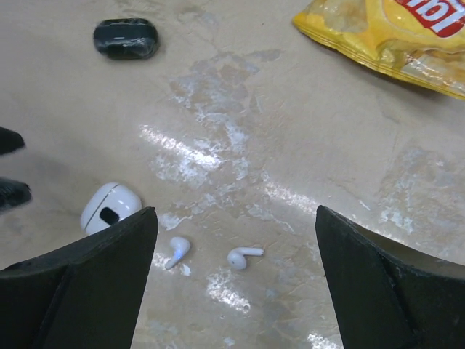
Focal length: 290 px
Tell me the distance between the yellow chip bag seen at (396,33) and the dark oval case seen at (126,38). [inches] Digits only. 10.0
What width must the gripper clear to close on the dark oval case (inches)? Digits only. 1.5
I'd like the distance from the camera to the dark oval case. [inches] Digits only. 10.9
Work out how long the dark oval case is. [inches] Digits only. 2.6
